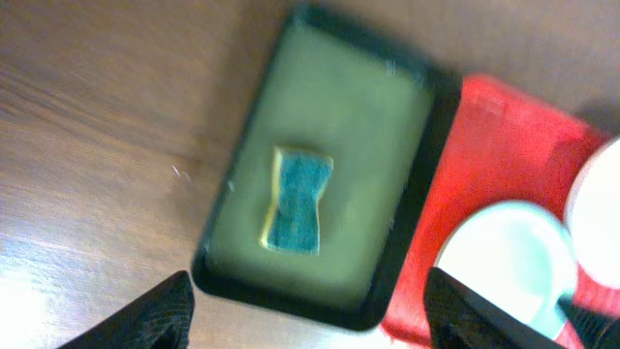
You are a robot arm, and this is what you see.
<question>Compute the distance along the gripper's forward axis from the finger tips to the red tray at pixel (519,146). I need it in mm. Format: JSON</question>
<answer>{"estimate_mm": 277}</answer>
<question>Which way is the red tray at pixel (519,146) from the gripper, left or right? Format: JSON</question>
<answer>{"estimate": "right"}</answer>
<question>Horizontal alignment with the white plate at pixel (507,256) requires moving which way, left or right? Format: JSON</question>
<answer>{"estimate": "right"}</answer>
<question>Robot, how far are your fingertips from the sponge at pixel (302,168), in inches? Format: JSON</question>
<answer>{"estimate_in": 8.0}</answer>
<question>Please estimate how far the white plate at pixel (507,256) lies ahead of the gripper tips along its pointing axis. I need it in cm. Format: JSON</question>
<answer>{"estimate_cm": 22.0}</answer>
